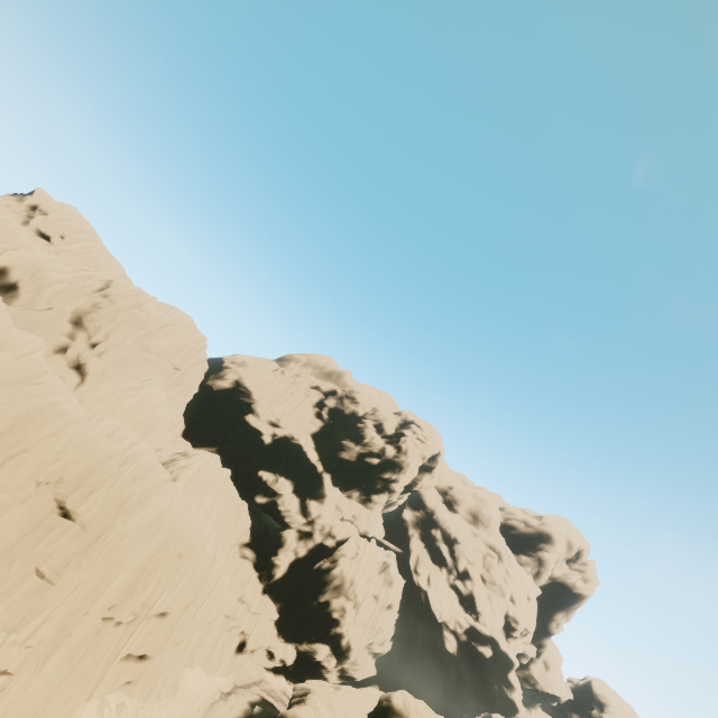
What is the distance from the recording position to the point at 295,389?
61.8 meters

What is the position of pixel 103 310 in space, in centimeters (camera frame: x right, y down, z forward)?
(-2522, -482, 3547)

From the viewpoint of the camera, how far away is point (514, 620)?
197 ft

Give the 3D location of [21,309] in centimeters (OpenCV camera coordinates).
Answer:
(-3011, -446, 3206)

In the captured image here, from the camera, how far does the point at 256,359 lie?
6512cm

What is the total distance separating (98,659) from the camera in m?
22.7

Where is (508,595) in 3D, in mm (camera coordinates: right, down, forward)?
(24914, 39284, 59719)

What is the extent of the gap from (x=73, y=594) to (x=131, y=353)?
934 inches

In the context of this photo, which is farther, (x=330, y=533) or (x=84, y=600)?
(x=330, y=533)

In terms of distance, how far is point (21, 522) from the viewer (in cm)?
1866

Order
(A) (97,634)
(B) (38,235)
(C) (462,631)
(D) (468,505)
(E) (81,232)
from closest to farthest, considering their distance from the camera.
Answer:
(A) (97,634) → (B) (38,235) → (E) (81,232) → (C) (462,631) → (D) (468,505)

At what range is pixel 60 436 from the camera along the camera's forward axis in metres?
20.6

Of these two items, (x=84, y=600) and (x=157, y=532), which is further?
(x=157, y=532)

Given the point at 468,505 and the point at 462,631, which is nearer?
the point at 462,631

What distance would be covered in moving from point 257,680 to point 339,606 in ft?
36.1

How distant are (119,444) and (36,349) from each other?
29.5 feet

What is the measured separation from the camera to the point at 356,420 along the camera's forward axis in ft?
203

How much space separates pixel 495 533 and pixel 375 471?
3592cm

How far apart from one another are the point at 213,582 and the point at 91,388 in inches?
769

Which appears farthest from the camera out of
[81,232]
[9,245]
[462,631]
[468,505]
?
[468,505]

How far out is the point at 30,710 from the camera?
16500mm

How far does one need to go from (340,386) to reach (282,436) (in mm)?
17812

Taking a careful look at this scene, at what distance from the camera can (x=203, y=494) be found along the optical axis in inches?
1511
